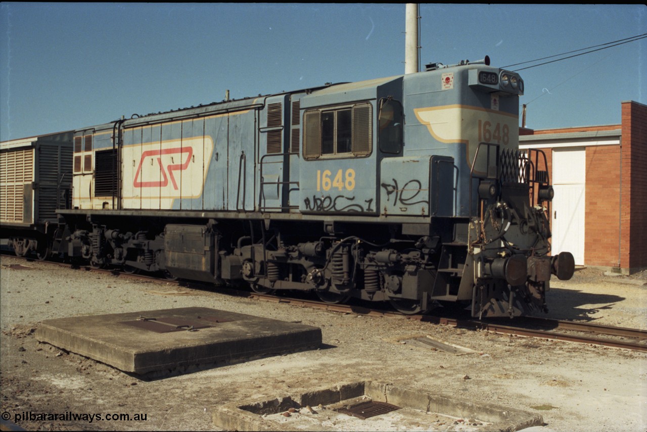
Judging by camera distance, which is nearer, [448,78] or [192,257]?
[448,78]

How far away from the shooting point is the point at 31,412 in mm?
5512

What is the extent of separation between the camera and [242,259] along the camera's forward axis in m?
13.2

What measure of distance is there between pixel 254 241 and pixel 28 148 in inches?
475

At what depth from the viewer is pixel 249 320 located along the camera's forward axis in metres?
8.77

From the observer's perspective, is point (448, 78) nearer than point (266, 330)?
No

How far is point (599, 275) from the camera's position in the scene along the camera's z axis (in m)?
18.6

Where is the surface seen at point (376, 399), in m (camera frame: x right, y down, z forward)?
(0.53, 1.81, 6.21)

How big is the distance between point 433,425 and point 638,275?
51.8ft

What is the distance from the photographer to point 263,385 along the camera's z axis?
6.45m

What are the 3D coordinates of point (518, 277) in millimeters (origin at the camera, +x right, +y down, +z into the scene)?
(2932, 920, 9484)

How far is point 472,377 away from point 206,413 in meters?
3.02

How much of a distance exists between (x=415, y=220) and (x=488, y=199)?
1.34m

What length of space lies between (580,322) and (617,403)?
14.8ft

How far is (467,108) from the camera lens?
10.1 meters

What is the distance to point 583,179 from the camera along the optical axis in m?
20.0

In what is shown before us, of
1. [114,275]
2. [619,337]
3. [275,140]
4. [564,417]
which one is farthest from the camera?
[114,275]

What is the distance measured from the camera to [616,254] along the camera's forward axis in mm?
19109

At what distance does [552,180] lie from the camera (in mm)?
20766

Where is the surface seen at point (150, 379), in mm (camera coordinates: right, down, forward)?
(-1828, 1729, 6676)

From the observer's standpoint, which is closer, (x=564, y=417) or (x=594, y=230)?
(x=564, y=417)

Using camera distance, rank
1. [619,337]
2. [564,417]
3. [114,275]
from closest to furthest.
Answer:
[564,417] → [619,337] → [114,275]

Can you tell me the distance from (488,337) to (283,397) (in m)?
4.62
